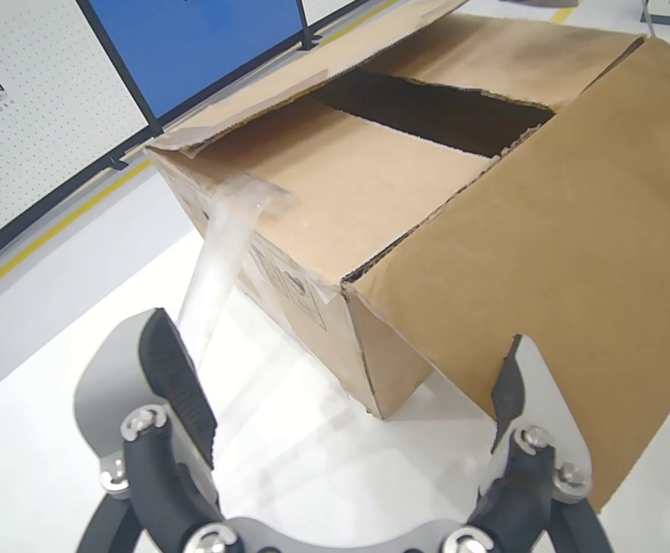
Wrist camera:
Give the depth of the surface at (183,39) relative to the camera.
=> Around 2.2 m
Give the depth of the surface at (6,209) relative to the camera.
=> Around 1.8 m
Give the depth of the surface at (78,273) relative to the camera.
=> Around 1.6 m
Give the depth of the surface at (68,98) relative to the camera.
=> Around 1.9 m
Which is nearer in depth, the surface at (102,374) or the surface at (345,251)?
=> The surface at (102,374)
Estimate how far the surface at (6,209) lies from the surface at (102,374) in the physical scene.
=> Around 2.4 m
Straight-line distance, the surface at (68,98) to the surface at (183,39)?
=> Around 0.8 m
